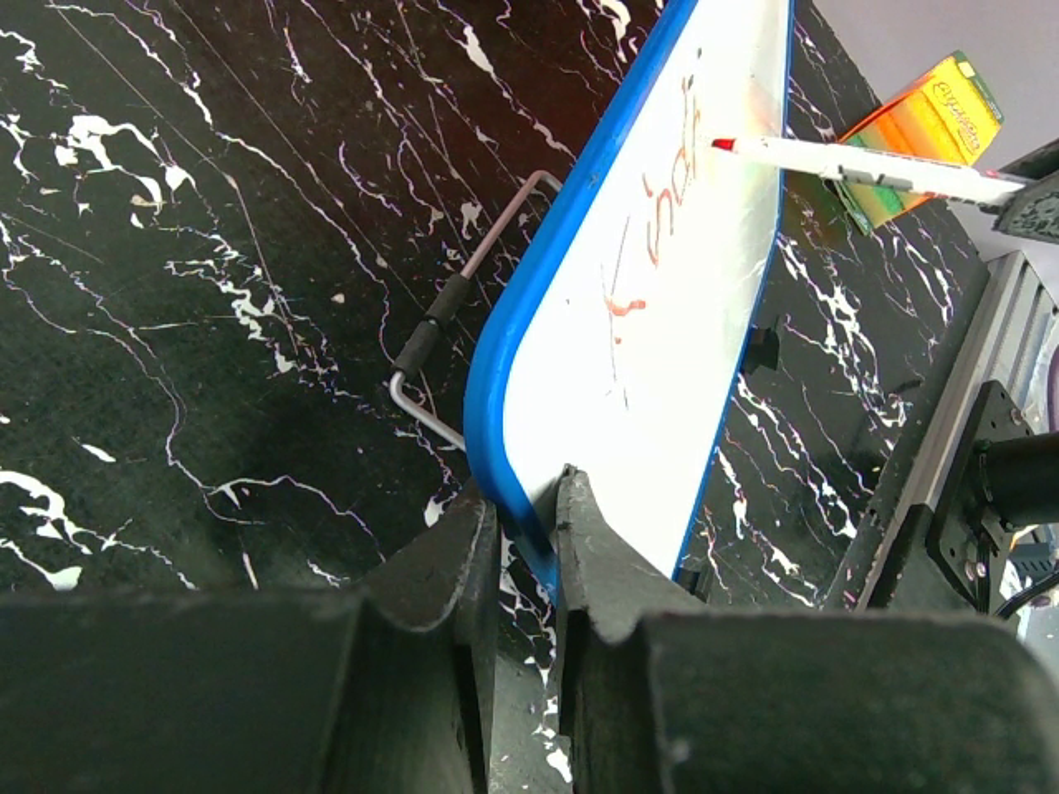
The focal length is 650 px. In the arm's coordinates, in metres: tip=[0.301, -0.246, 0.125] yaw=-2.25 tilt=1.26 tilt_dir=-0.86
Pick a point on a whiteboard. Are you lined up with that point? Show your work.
Whiteboard: pixel (608, 354)
Going straight down, the gripper lands at: (523, 486)
Offset right in the picture: about 0.015 m
Offset up in the picture: about 0.031 m
Picture right, in the arm's axes = (cos(yaw), sin(yaw)) = (cos(-2.25), sin(-2.25)) = (-0.628, -0.778)
Picture up, in the arm's axes = (-sin(yaw), cos(yaw)) = (0.778, -0.628)
Move = offset right * picture right + offset up * picture up = 0.015 * (-0.628, -0.778) + 0.031 * (0.778, -0.628) = (0.015, -0.031) m
Target = tip + move = (0.301, -0.246) + (0.015, -0.031) = (0.316, -0.277) m
Distance to move = sqrt(0.015^2 + (-0.031)^2) = 0.034 m
Lined up (within 0.02 m)? 0.034 >= 0.02, so no
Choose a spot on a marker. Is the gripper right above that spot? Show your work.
Marker: pixel (833, 161)
Going straight down, the gripper lands at: (523, 486)
Offset right in the picture: about 0.086 m
Offset up in the picture: about 0.103 m
Picture right, in the arm's axes = (cos(yaw), sin(yaw)) = (cos(-2.25), sin(-2.25)) = (-0.628, -0.778)
Picture up, in the arm's axes = (-sin(yaw), cos(yaw)) = (0.778, -0.628)
Move = offset right * picture right + offset up * picture up = 0.086 * (-0.628, -0.778) + 0.103 * (0.778, -0.628) = (0.026, -0.132) m
Target = tip + move = (0.301, -0.246) + (0.026, -0.132) = (0.327, -0.378) m
Distance to move = sqrt(0.026^2 + (-0.132)^2) = 0.135 m
Lined up (within 0.02 m)? 0.135 >= 0.02, so no
